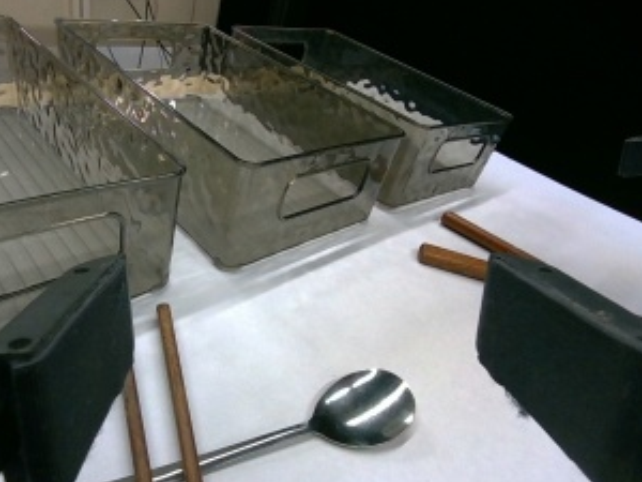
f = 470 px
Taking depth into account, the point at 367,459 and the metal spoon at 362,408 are 2.2 cm apart.
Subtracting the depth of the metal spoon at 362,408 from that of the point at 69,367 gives -15.3 cm.
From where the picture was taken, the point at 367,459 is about 21.0 cm away.
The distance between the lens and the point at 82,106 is 28.3 cm.
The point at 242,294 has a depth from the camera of 27.4 cm.
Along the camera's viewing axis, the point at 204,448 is 19.1 cm out.
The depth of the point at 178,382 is 20.6 cm.
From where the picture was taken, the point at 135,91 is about 29.6 cm away.
